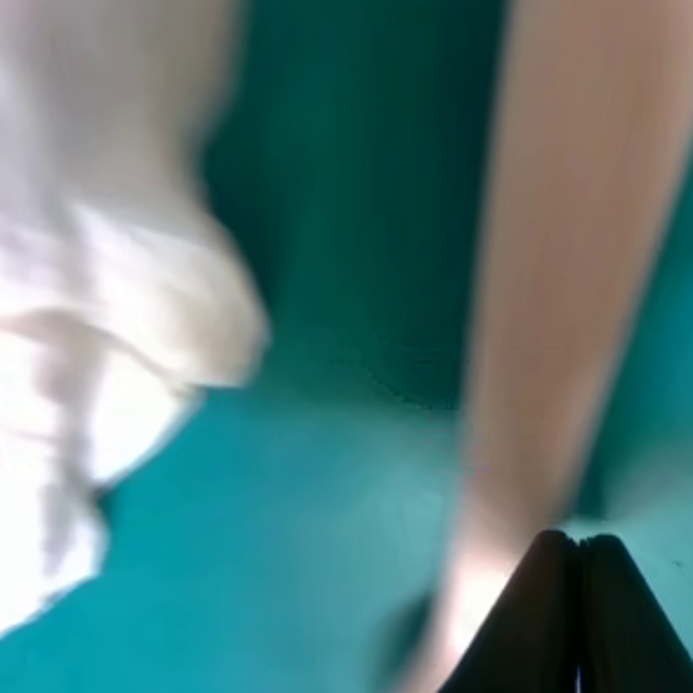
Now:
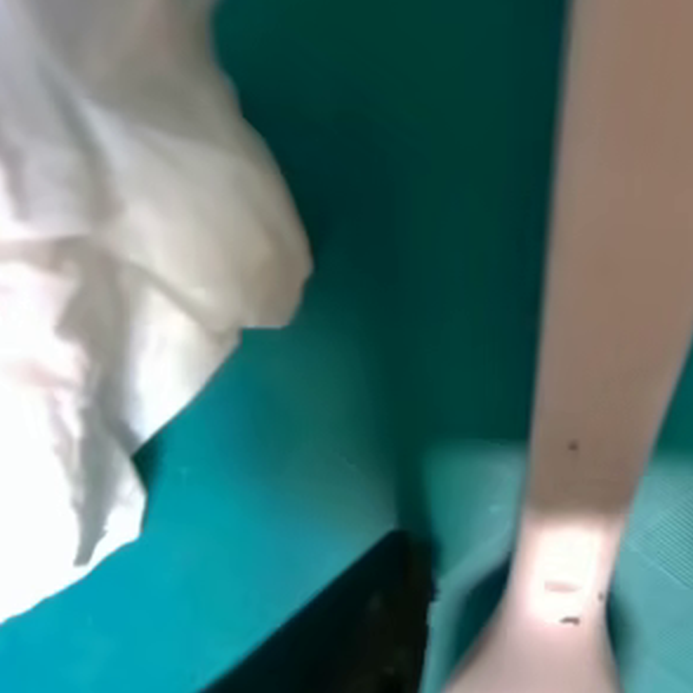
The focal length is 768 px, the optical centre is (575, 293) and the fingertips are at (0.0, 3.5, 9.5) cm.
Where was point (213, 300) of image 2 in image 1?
[172, 360]
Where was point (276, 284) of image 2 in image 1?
[229, 346]
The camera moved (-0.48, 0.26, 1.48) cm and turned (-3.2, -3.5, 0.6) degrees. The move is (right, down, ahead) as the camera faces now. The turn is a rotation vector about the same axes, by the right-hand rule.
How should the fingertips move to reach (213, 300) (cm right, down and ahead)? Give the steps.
Same point in image 1: (172, 360)
Lens distortion: small
Without the rotation = (172, 360) rotated by (3.2, 3.5, -0.6) degrees = (232, 319)
Disparity in x = 232 - 213 = 19 px
Pixels from centre = 232 - 575 = -343 px
Depth = (focal length * move right - pixels from centre * move ahead) / disparity = (768 * (-0.48) - (-343) * 1.48) / 19 = (-368.64 - (-507.64)) / 19 = 139 / 19 = 7.3 cm
Right of the camera = (x - centre x) * depth / focal length = (213 - 575) * 7.3 / 768 = -3.4 cm
Down from the camera = (y - centre y) * depth / focal length = (300 - 293) * 7.3 / 768 = 0.1 cm
From the fingertips = (right, down, depth) - fingertips = (-3.4, 0.1, 7.3) - (0.0, 3.5, 9.5) = (-3.4, -3.4, -2.2) cm
If I closed now, would that point be between the fingertips? no
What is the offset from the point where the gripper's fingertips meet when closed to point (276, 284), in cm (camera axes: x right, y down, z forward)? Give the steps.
Same point in image 1: (229, 346)
Lens distortion: small
Without the rotation = (229, 346) rotated by (3.2, 3.5, -0.6) degrees = (285, 306)
Disparity in y = 306 - 284 = 22 px
Pixels from centre = 306 - 293 = 13 px
Depth = (focal length * move down - pixels from centre * move ahead) / disparity = (768 * 0.26 - 13 * 1.48) / 22 = (199.68 - 19.24) / 22 = 180.44 / 22 = 8.2 cm
Right of the camera = (x - centre x) * depth / focal length = (276 - 575) * 8.2 / 768 = -3.2 cm
Down from the camera = (y - centre y) * depth / focal length = (284 - 293) * 8.2 / 768 = -0.1 cm
From the fingertips = (right, down, depth) - fingertips = (-3.2, -0.1, 8.2) - (0.0, 3.5, 9.5) = (-3.2, -3.6, -1.3) cm
If I closed now, would that point be between the fingertips? no
